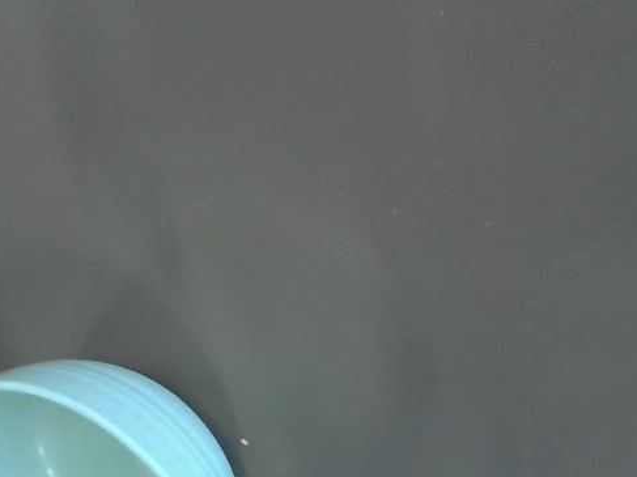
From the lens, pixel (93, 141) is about 22 cm away.
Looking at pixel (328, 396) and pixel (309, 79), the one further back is pixel (328, 396).
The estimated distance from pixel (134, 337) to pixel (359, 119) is 13 cm.
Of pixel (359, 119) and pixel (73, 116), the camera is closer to pixel (359, 119).
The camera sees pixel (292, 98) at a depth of 19 cm.
